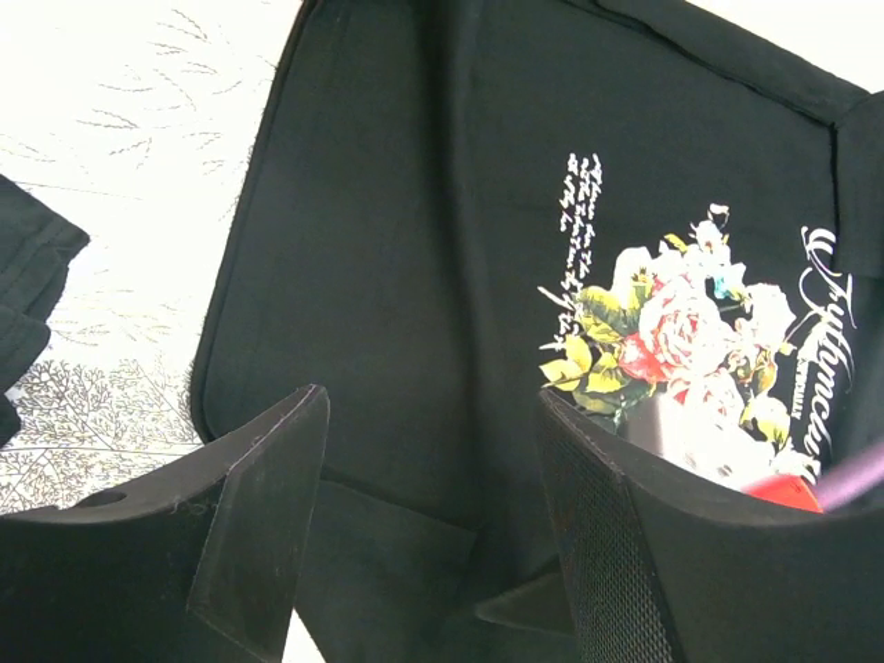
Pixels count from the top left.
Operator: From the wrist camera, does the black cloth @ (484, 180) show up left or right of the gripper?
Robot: right
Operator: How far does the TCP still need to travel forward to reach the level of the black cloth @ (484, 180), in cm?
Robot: 18.6
